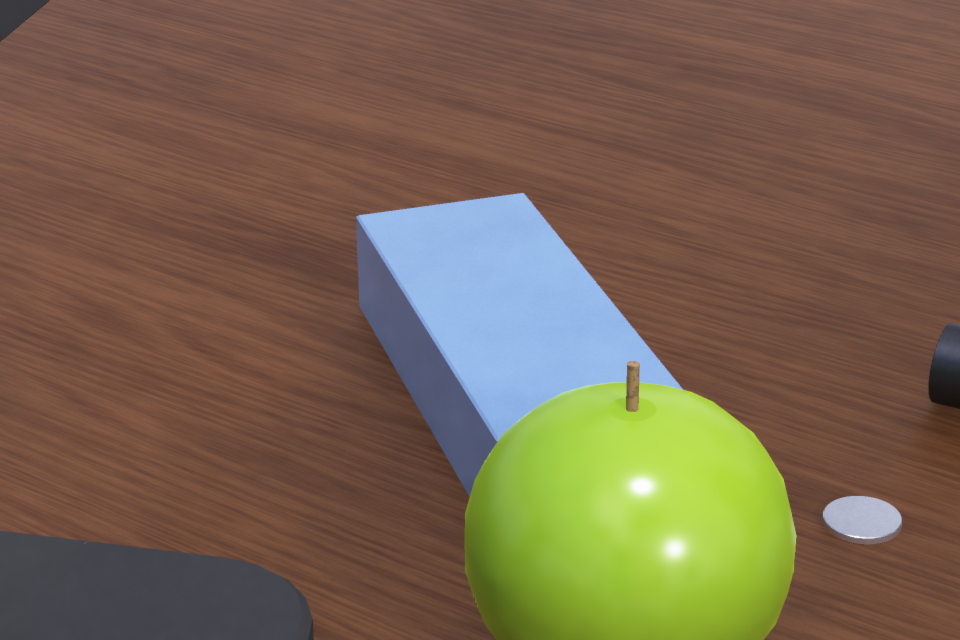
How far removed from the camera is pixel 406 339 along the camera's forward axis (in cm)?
55.4

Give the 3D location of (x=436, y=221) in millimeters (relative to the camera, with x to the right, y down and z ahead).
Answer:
(-12, -27, 586)

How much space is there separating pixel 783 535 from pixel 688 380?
0.143 metres

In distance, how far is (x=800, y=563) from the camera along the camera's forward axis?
0.490m

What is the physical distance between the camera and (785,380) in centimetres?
56.5

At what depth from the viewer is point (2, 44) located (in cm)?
79.6

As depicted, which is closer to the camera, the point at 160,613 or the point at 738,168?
the point at 160,613

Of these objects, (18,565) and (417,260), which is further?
(417,260)

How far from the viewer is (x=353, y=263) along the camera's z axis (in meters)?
0.630

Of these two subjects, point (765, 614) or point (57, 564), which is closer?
point (765, 614)

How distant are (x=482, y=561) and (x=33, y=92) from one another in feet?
1.257

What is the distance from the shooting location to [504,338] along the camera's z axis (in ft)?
1.725

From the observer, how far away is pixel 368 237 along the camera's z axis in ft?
1.902

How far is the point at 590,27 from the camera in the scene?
2.646 feet

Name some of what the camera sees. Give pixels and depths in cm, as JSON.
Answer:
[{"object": "coin", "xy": [862, 520], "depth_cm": 50.1}]

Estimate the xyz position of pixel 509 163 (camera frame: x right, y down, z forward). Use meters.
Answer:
(0.009, -0.050, 0.694)

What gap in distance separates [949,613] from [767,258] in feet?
0.588

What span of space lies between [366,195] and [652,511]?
0.923 feet
